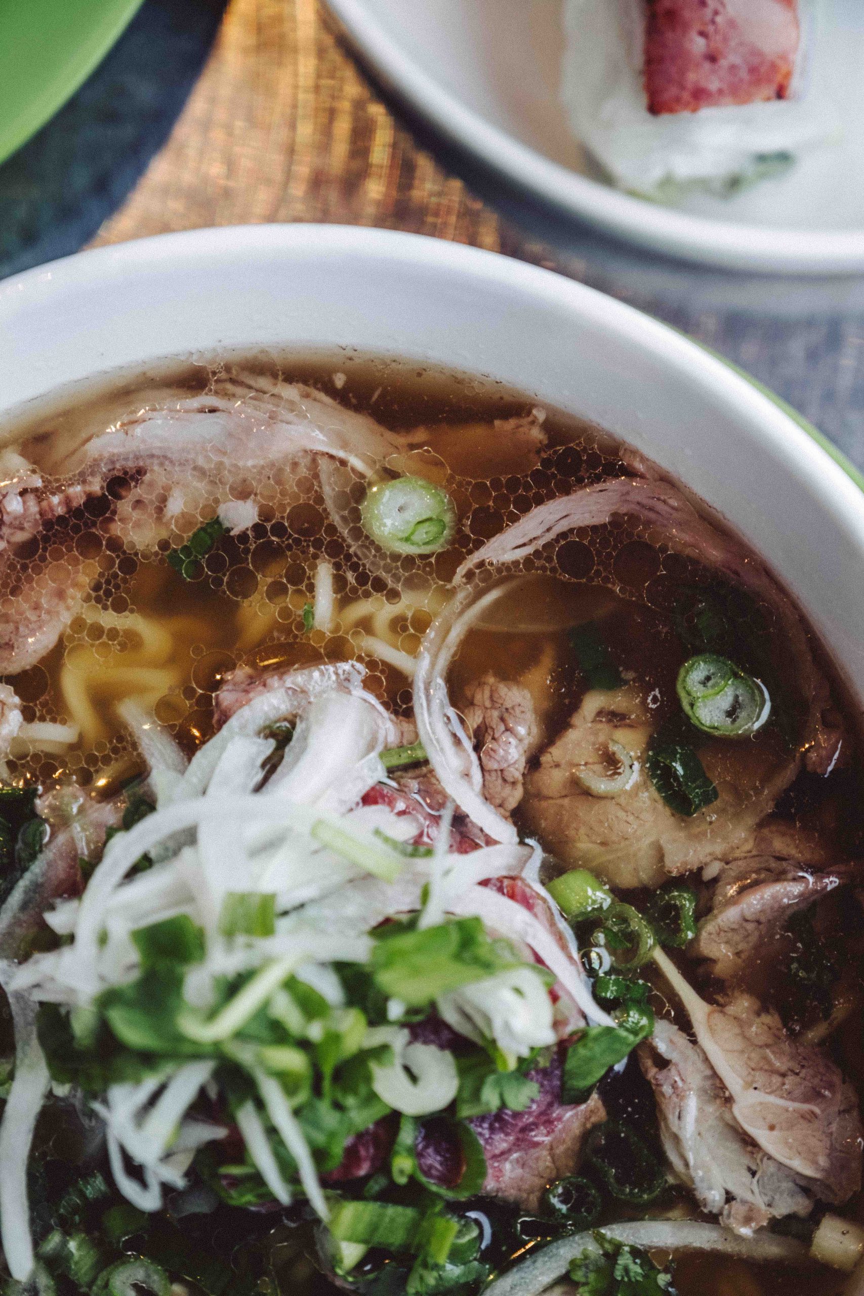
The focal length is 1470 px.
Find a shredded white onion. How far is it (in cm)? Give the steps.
Pixel: (439, 709)
Endpoints: (445, 608), (483, 831)
Size in the image = √((483 - 445)² + (831 - 608)²) = 226 px
Actual size ≈ 3.5 cm
Distance = focal length × actual size / size in the image = 1470 × 3.5 / 226 = 22.8 cm
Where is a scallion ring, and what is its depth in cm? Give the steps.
Pixel: (722, 697)
Endpoints: (680, 669), (763, 723)
Size in the image = √((763 - 680)² + (723 - 669)²) = 99 px
Actual size ≈ 1.5 cm
Distance = focal length × actual size / size in the image = 1470 × 1.5 / 99 = 22.3 cm
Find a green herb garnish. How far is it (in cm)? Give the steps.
Pixel: (436, 959)
Endpoints: (372, 970), (509, 952)
Size in the image = √((509 - 372)² + (970 - 952)²) = 138 px
Actual size ≈ 1.8 cm
Distance = focal length × actual size / size in the image = 1470 × 1.8 / 138 = 19.2 cm
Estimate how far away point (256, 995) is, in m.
0.181
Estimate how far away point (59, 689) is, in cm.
23.3
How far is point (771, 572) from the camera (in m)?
0.226
